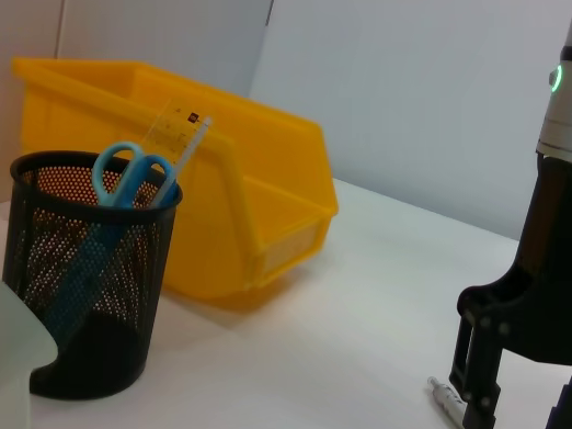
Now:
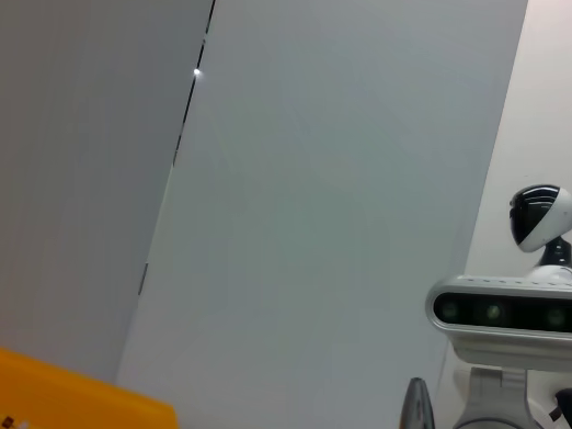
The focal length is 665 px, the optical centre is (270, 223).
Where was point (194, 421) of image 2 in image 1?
hidden
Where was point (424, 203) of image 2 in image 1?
out of view
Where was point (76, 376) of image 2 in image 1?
[226, 95]
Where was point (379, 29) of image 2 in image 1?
out of view
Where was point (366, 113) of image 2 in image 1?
out of view
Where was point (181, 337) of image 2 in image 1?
[309, 70]
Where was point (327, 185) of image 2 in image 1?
out of view
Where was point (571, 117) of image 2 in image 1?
out of view
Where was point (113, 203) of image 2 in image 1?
out of view
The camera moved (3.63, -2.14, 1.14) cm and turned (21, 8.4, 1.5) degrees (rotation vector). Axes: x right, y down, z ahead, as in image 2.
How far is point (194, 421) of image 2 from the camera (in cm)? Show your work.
Same point in image 1: hidden, so can't triangulate
Depth: about 85.8 cm
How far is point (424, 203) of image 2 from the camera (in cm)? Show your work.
Same point in image 1: out of view, so can't triangulate
Depth: about 82.3 cm
